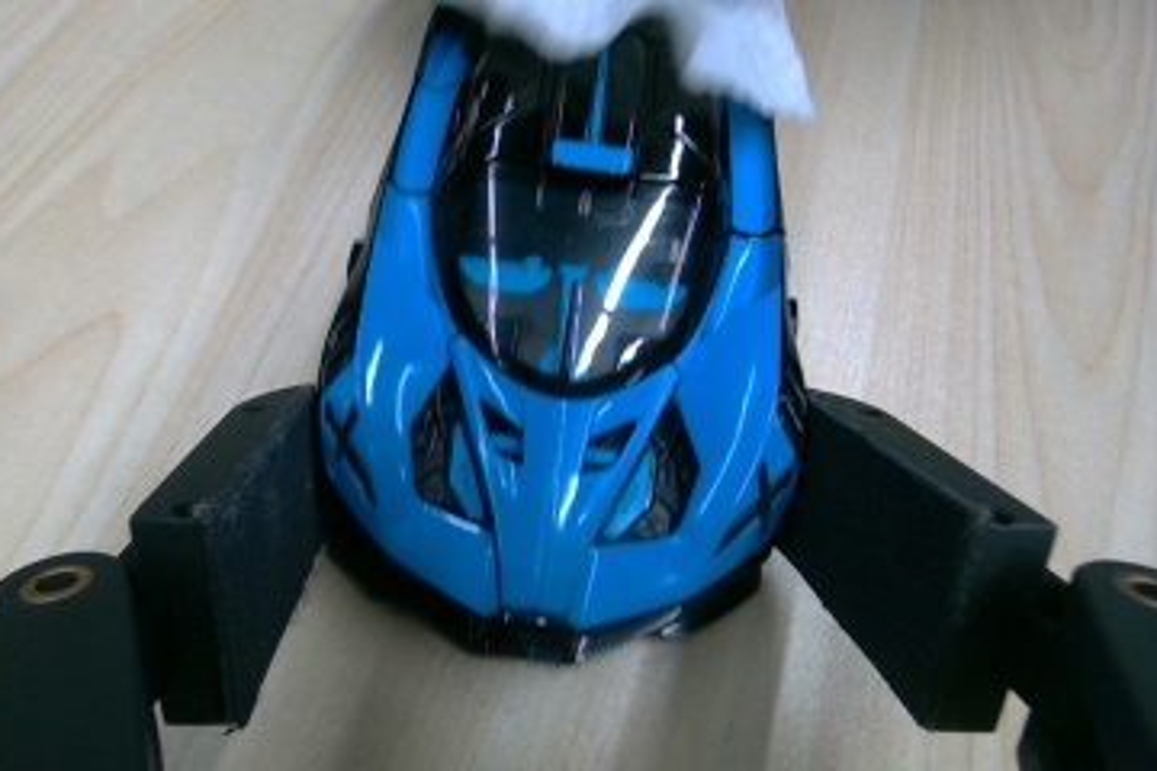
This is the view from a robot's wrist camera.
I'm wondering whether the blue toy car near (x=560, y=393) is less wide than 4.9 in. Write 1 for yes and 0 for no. 1
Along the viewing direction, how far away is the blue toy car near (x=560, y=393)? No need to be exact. Approximately 0.08 m.
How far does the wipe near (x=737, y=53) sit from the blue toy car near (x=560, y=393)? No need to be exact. It's about 0.06 m.
